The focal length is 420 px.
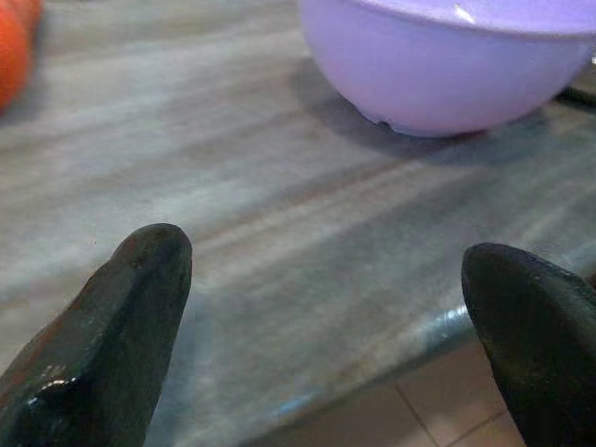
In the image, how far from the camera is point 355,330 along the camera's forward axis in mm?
117

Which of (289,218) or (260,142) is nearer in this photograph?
(289,218)

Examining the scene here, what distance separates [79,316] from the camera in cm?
6.2

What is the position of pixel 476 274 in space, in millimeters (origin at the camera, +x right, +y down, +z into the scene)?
(41, 12, 95)

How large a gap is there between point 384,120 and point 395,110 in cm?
1.6

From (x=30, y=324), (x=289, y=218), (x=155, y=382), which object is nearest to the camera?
(x=155, y=382)

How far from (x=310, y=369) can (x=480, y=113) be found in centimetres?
12.6

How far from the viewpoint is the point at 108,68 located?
22.4 cm

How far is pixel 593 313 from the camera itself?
0.065 meters

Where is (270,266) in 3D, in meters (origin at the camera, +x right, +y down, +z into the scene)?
(-0.009, 0.014, 0.131)

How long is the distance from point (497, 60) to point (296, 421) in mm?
134

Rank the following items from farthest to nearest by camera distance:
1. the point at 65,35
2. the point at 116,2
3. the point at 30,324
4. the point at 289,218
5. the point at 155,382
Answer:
the point at 116,2
the point at 65,35
the point at 289,218
the point at 30,324
the point at 155,382

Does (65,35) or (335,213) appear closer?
(335,213)

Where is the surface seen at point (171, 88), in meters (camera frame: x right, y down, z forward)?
(-0.064, -0.069, 0.213)

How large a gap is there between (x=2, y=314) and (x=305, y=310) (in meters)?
0.081

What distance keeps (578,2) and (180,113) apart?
0.650 feet

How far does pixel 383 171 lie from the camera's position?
6.89 inches

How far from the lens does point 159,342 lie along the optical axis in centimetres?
8.0

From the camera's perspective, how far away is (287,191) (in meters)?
0.159

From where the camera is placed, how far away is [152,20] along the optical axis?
0.946 feet

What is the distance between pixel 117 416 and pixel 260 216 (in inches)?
3.62

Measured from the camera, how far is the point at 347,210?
0.508ft

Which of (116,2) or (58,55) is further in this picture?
(116,2)
